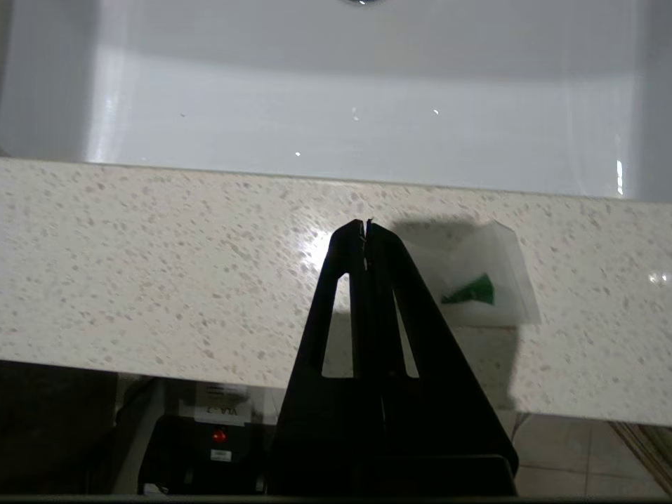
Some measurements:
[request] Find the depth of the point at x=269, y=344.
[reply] The point at x=269, y=344 sits about 275 mm away.
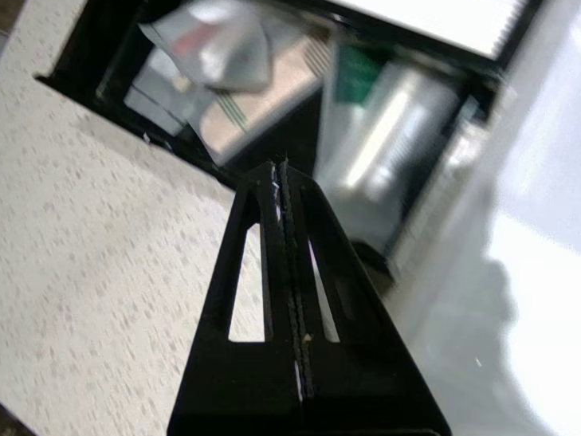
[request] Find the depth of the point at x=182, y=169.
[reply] The point at x=182, y=169 sits about 298 mm away.
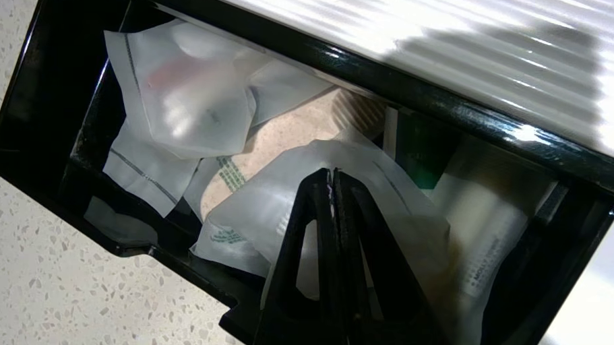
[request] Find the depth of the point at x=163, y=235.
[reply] The point at x=163, y=235 sits about 171 mm away.
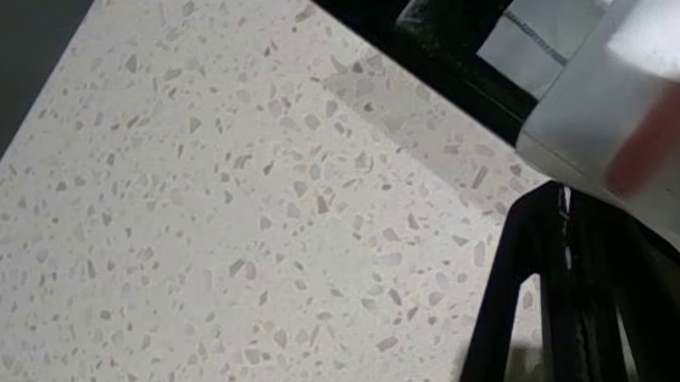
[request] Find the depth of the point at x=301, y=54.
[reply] The point at x=301, y=54 sits about 225 mm away.
